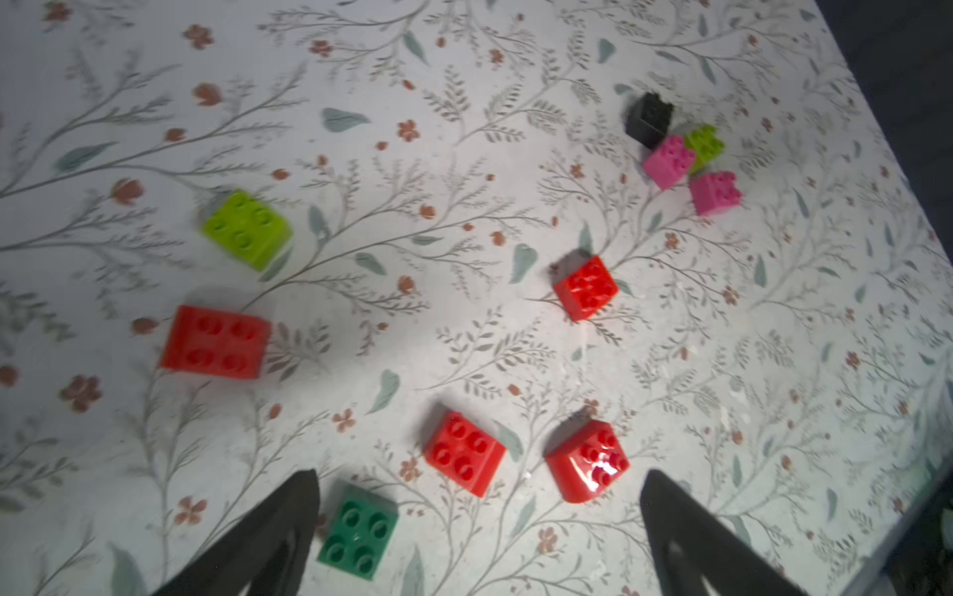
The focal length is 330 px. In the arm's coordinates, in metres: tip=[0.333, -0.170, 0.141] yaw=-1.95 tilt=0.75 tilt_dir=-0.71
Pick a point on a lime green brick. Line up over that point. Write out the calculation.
Lime green brick: pixel (246, 228)
Where the gripper would land: (418, 429)
Gap right in the image ≈ -0.104 m
Gap up in the image ≈ 0.107 m
Image right, in the arm's axes = (cos(yaw), sin(yaw)) = (cos(-1.95), sin(-1.95)) = (-0.370, -0.929)
Image up, in the arm's axes = (-sin(yaw), cos(yaw)) = (0.929, -0.370)
Move = gap right · image right + gap up · image up = -0.104 · (-0.370, -0.929) + 0.107 · (0.929, -0.370) = (0.138, 0.057) m
New position = tip + move = (0.333, -0.170) + (0.138, 0.057) = (0.471, -0.113) m
Length of the move = √(0.138² + 0.057²) = 0.149 m
Lined up already (within 0.02 m)? 0.149 ≥ 0.02, so no
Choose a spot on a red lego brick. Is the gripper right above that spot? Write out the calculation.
Red lego brick: pixel (216, 342)
Where the gripper would land: (418, 429)
Gap right in the image ≈ -0.110 m
Gap up in the image ≈ 0.047 m
Image right, in the arm's axes = (cos(yaw), sin(yaw)) = (cos(-1.95), sin(-1.95)) = (-0.370, -0.929)
Image up, in the arm's axes = (-sin(yaw), cos(yaw)) = (0.929, -0.370)
Move = gap right · image right + gap up · image up = -0.110 · (-0.370, -0.929) + 0.047 · (0.929, -0.370) = (0.084, 0.085) m
New position = tip + move = (0.333, -0.170) + (0.084, 0.085) = (0.417, -0.085) m
Length of the move = √(0.084² + 0.085²) = 0.120 m
Lined up (within 0.02 m)? 0.120 ≥ 0.02, so no
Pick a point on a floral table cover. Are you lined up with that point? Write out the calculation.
Floral table cover: pixel (422, 125)
Where the gripper would land: (418, 429)
Gap right in the image ≈ -0.005 m
Gap up in the image ≈ 0.206 m
Image right, in the arm's axes = (cos(yaw), sin(yaw)) = (cos(-1.95), sin(-1.95)) = (-0.370, -0.929)
Image up, in the arm's axes = (-sin(yaw), cos(yaw)) = (0.929, -0.370)
Move = gap right · image right + gap up · image up = -0.005 · (-0.370, -0.929) + 0.206 · (0.929, -0.370) = (0.193, -0.072) m
New position = tip + move = (0.333, -0.170) + (0.193, -0.072) = (0.526, -0.242) m
Length of the move = √(0.193² + (-0.072)²) = 0.206 m
Lined up (within 0.02 m)? 0.206 ≥ 0.02, so no
